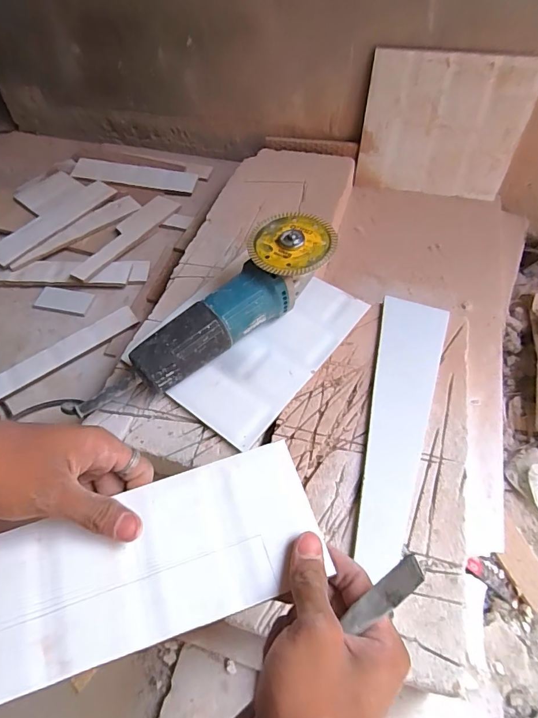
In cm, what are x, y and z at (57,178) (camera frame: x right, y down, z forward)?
(-41.5, -35.4, 81.8)

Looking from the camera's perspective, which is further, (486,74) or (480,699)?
(486,74)

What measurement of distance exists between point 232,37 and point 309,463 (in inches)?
27.77

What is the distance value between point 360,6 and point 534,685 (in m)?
0.94

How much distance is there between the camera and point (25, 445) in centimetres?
27.7

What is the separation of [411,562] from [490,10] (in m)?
0.74

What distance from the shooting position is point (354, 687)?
0.23 meters

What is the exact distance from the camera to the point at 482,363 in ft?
1.99

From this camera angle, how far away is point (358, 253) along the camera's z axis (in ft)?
2.35

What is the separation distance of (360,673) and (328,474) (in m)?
0.21

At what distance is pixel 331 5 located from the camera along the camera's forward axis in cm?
67.2

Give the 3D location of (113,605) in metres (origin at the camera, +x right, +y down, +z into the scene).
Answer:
(-0.101, 0.158, 0.278)

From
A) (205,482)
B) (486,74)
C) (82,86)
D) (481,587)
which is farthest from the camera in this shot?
(82,86)

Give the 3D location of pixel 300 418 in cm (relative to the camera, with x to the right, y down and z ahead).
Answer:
(3.2, 6.3, 47.5)

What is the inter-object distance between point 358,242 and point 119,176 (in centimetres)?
47.9

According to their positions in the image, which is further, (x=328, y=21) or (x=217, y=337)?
(x=328, y=21)

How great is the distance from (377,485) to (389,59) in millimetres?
629

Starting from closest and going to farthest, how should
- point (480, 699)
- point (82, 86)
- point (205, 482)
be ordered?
point (205, 482) < point (480, 699) < point (82, 86)

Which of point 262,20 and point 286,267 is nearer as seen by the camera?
point 286,267

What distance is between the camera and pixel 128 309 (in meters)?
0.64

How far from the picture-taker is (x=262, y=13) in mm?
685

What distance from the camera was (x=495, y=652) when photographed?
50.4cm

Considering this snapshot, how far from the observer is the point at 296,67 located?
73.0cm
